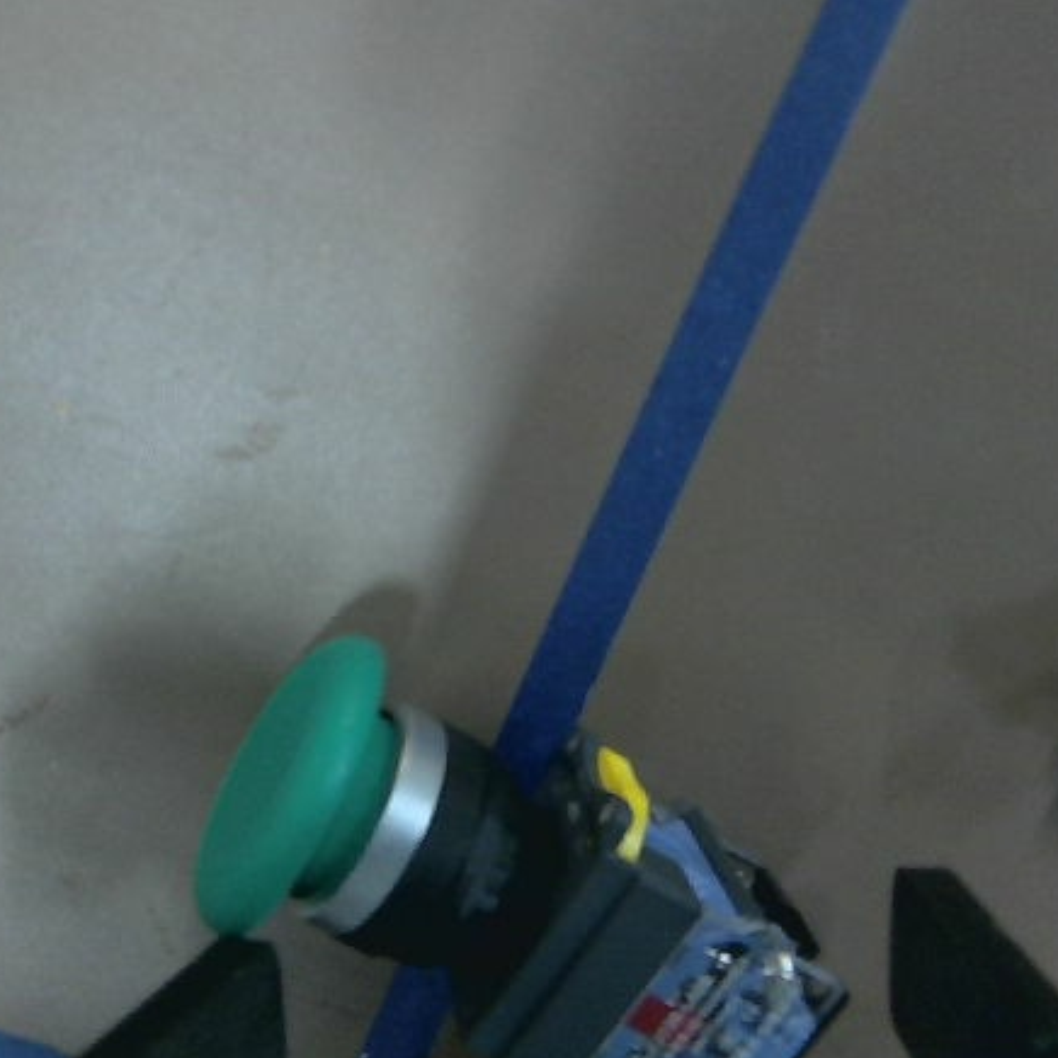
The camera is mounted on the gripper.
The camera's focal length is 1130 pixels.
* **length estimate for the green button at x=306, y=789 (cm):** 3.7
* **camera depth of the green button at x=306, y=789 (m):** 0.127
